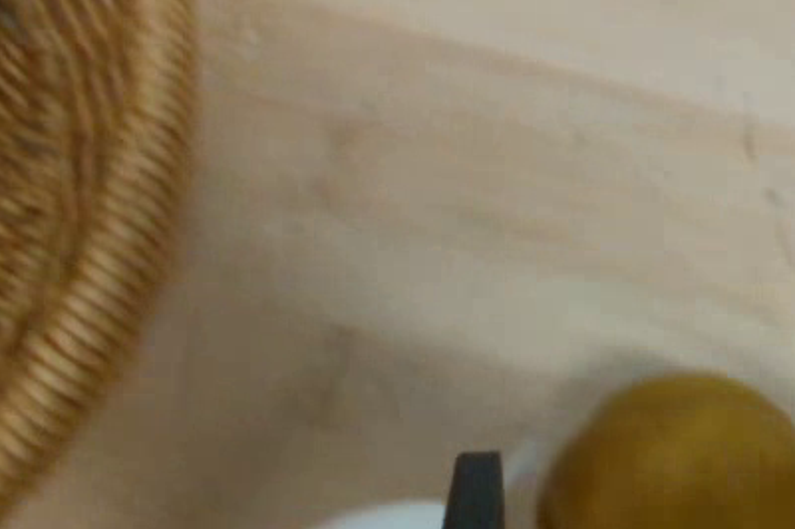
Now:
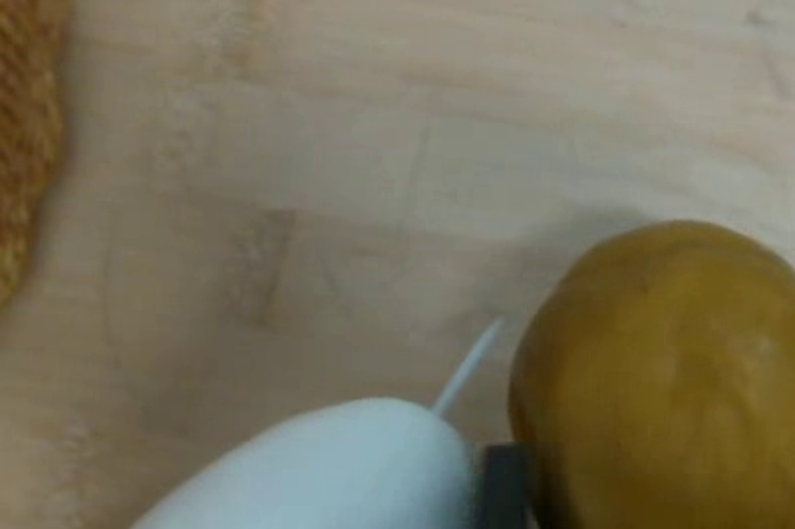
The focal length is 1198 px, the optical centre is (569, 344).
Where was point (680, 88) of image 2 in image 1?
[703, 249]
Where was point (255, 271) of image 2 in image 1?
[321, 378]
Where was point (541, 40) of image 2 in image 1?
[587, 198]
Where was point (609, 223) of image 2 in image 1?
[633, 361]
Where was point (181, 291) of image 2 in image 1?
[255, 390]
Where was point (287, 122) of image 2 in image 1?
[361, 250]
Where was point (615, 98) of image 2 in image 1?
[646, 253]
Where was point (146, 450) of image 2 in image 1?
out of view
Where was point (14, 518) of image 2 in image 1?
out of view
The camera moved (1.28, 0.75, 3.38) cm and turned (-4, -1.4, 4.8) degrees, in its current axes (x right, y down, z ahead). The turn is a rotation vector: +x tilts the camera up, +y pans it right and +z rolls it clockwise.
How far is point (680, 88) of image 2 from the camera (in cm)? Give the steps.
Same point in image 1: (703, 249)
Lens distortion: small
With the camera's turn undone = (703, 249) rotated by (4, 1.4, -4.8) degrees = (722, 152)
Parallax in y = 152 - 88 = 64 px
Pixels from centre = 152 - 344 = -192 px
Depth = (focal length * move down - pixels from centre * move ahead) / parallax = (1198 * 0.75 - (-192) * 3.38) / 64 = (898.5 - (-648.96)) / 64 = 1547.46 / 64 = 24.2 cm
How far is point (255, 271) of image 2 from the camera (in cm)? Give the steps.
Same point in image 1: (321, 378)
Lens distortion: small
With the camera's turn undone = (321, 378) rotated by (4, 1.4, -4.8) degrees = (352, 314)
Parallax in x = 352 - 255 = 97 px
Pixels from centre = 352 - 569 = -217 px
Depth = (focal length * move right - pixels from centre * move ahead) / parallax = (1198 * 1.28 - (-217) * 3.38) / 97 = (1533.44 - (-733.46)) / 97 = 2266.9 / 97 = 23.4 cm
